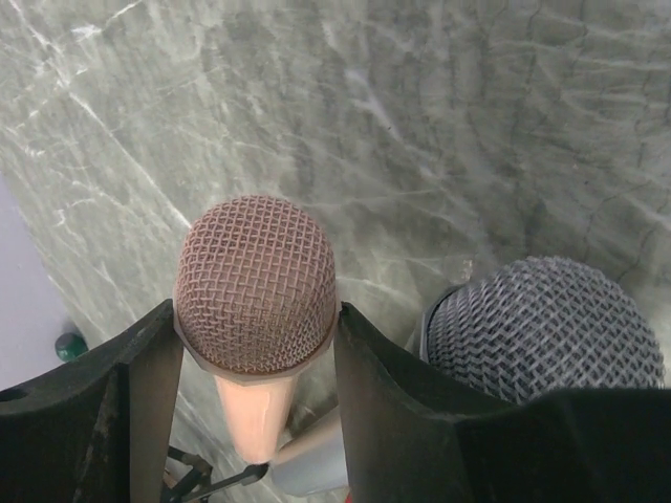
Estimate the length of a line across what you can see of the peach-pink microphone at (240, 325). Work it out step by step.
Real span ≈ 4.4 cm
Edge pixels: (175, 312), (329, 344)
Apparent span = √((329 - 175)² + (344 - 312)²) = 157 px
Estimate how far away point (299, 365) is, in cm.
12.6
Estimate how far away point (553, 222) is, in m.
0.117
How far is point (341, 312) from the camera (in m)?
0.129
